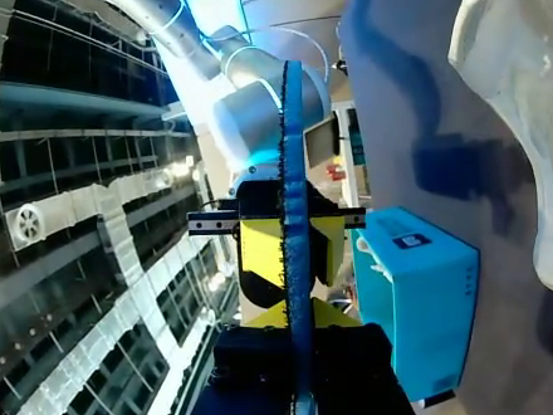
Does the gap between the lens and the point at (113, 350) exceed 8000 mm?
No.
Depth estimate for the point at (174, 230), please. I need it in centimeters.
627.3 cm.
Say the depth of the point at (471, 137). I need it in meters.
0.268 m.
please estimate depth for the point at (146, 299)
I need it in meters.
4.703 m.
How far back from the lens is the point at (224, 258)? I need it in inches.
288.7 in.
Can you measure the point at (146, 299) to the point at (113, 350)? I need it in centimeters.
131.1 cm.
